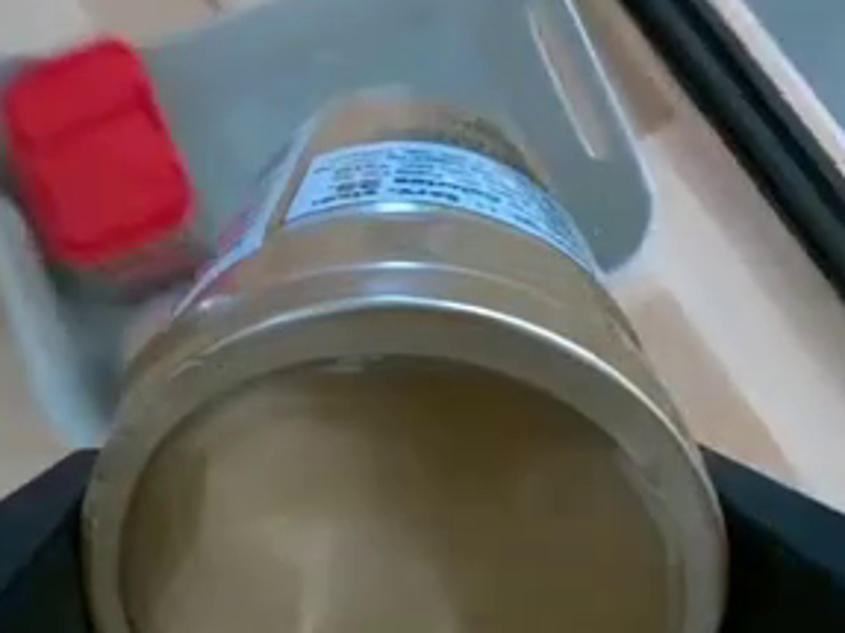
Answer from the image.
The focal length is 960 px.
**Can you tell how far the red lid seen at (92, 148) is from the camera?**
29.3 cm

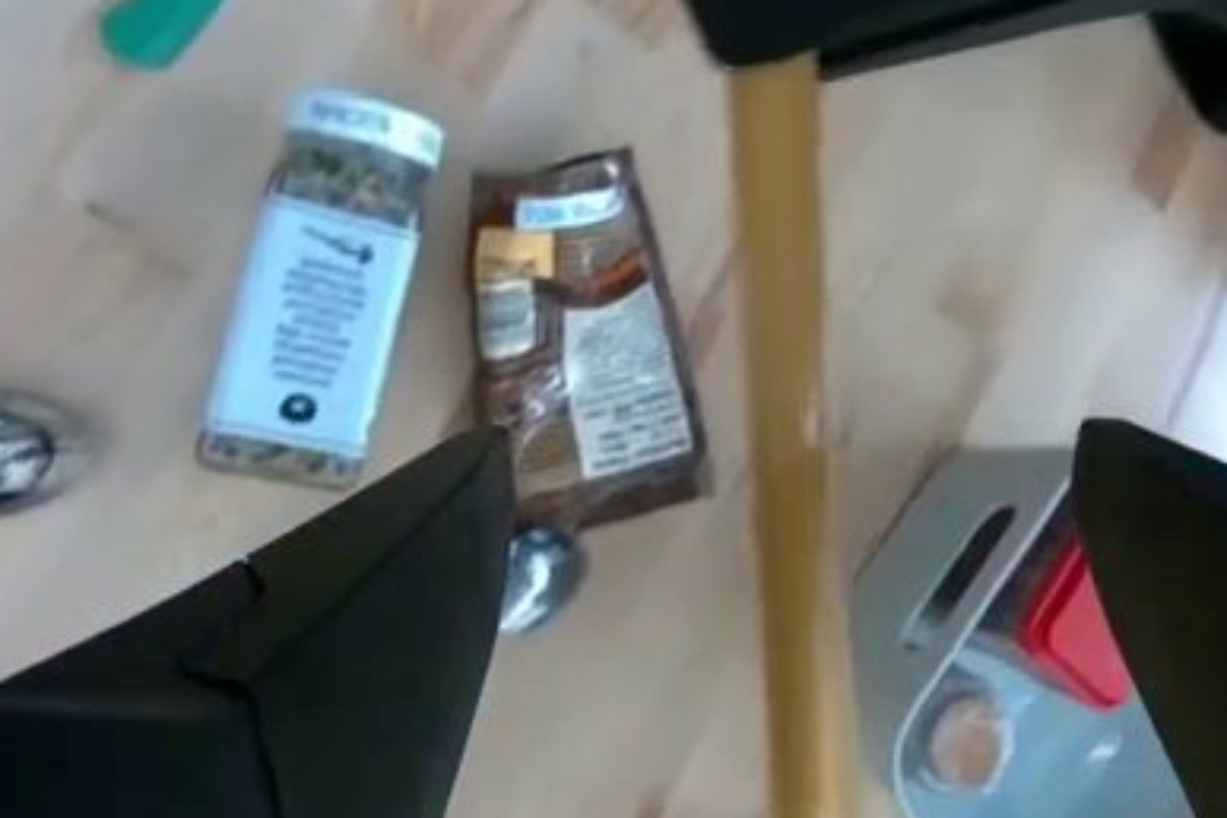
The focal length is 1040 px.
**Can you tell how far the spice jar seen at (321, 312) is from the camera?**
27.6 cm

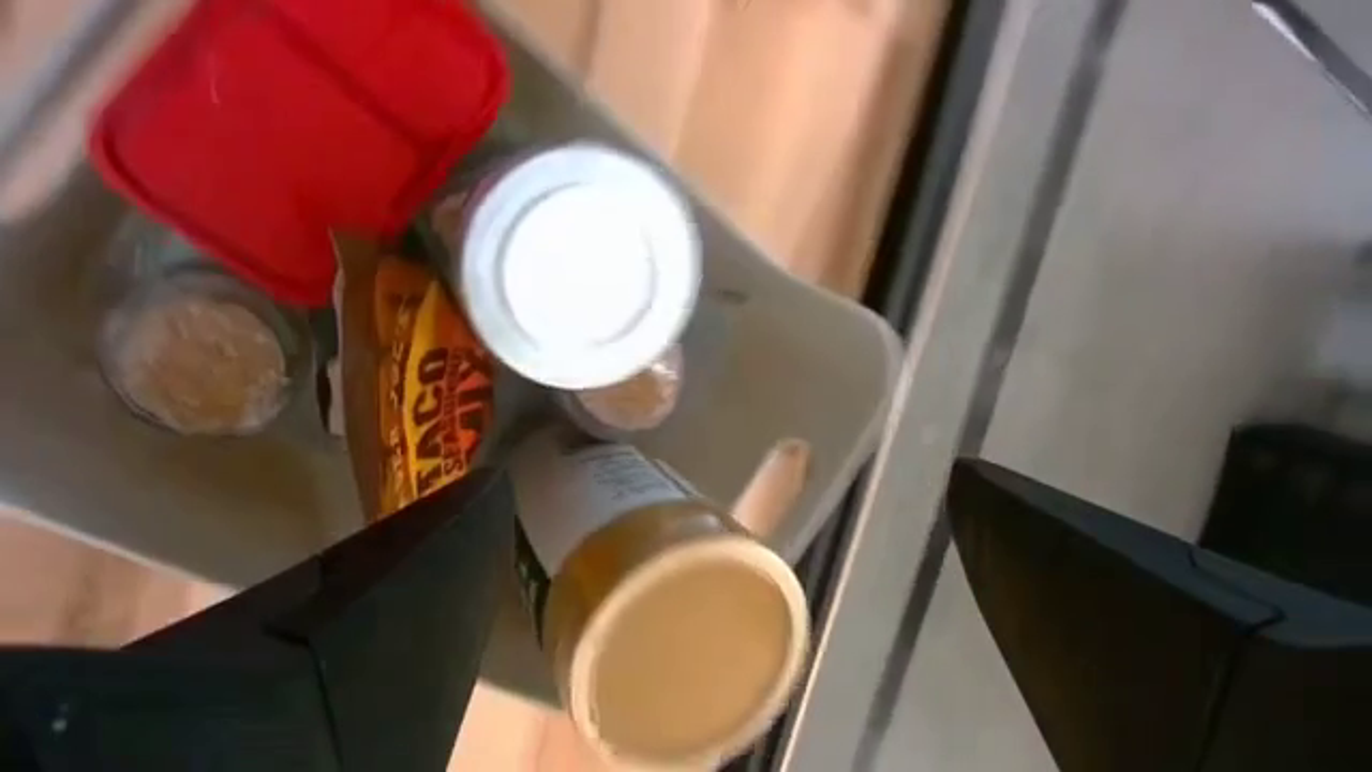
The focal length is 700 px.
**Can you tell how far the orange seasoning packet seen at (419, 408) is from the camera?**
14.2 cm

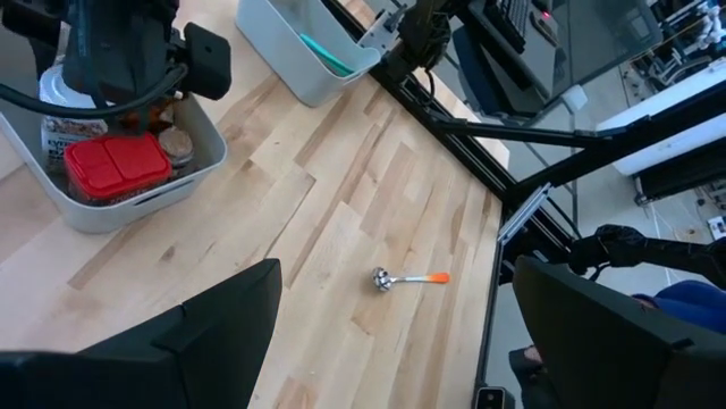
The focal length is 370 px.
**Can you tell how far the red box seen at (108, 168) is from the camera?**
28.5 cm

